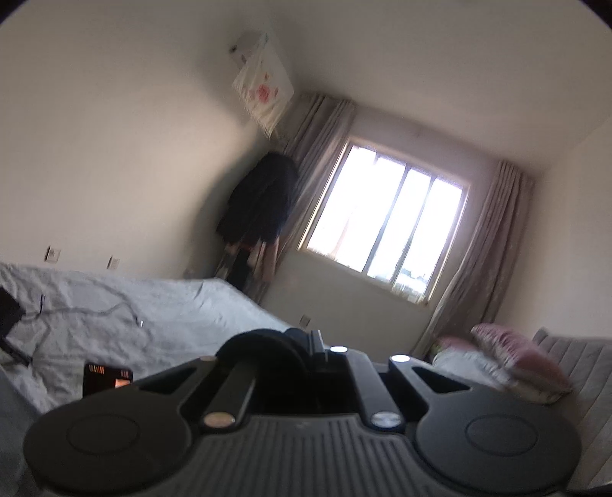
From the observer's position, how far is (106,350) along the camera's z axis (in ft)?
1.835

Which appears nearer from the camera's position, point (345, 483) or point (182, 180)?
point (345, 483)

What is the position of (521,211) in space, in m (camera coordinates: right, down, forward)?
(2.085, -0.551, 2.090)

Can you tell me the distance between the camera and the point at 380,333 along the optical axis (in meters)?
2.434

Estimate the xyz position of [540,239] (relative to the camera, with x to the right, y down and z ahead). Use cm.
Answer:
(196.1, -24.8, 174.0)

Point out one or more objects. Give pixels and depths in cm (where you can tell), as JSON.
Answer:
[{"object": "grey bed", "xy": [172, 306], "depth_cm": 107.6}, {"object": "window", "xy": [386, 225]}]

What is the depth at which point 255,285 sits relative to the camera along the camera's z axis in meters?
2.647

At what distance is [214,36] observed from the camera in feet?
4.591

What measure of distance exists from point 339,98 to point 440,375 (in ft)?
10.422

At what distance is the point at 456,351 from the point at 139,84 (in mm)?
2310

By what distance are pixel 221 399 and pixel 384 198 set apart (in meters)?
2.834

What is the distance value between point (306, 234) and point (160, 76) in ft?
6.235

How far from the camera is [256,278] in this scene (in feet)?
8.628

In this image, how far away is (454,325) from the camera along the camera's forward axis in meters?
2.195

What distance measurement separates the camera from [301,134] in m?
2.671

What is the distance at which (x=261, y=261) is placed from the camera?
101.41 inches

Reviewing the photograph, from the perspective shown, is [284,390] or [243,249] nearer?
[284,390]

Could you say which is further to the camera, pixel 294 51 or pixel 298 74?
pixel 298 74
